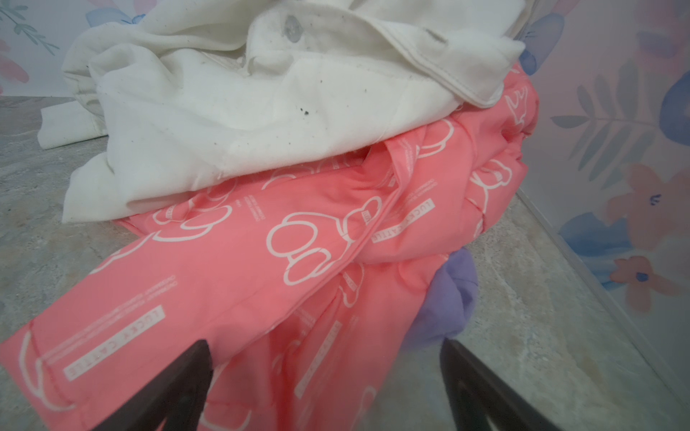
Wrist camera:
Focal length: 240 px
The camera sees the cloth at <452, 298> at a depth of 15.6cm.
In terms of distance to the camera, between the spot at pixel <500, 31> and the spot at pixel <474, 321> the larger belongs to the spot at pixel <474, 321>.
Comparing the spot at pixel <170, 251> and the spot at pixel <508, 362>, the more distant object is the spot at pixel <508, 362>.
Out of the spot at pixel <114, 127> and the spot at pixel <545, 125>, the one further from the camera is the spot at pixel <545, 125>.
